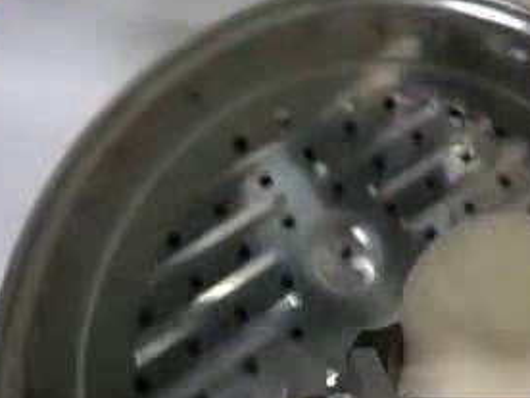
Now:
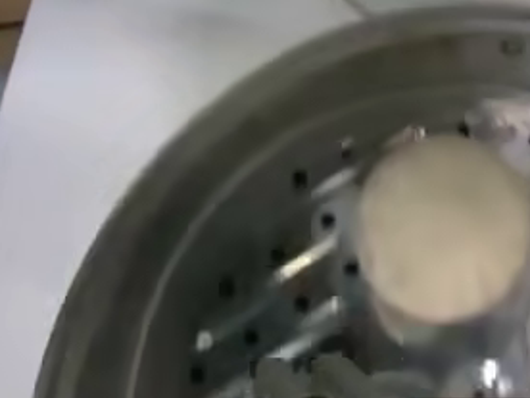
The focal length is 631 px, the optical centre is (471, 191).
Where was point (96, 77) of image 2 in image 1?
[51, 74]
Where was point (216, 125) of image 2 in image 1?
[157, 84]
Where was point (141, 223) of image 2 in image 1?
[90, 168]
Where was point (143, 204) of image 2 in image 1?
[91, 151]
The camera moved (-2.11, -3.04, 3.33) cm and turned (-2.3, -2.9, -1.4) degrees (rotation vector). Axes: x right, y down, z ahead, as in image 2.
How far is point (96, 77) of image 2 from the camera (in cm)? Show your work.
In image 1: (51, 74)
Lens distortion: small
With the camera's turn undone = (51, 74) rotated by (2.3, 2.9, 1.4) degrees = (96, 42)
Shift in y = 42 − 77 = -35 px
Pixels from centre = 42 − 191 = -149 px
Depth = (focal length × move down − pixels from centre × move ahead) / shift = (631 × (-3.04) − (-149) × 3.33) / (-35) = (-1918.24 − (-496.17)) / (-35) = -1422.07 / (-35) = 40.6 cm
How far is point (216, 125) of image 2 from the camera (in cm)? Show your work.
In image 1: (157, 84)
Lens distortion: small
With the camera's turn undone = (157, 84) rotated by (2.3, 2.9, 1.4) degrees = (197, 53)
Shift in y = 53 − 125 = -72 px
Pixels from centre = 53 − 191 = -138 px
Depth = (focal length × move down − pixels from centre × move ahead) / shift = (631 × (-3.04) − (-138) × 3.33) / (-72) = (-1918.24 − (-459.54)) / (-72) = -1458.7 / (-72) = 20.3 cm
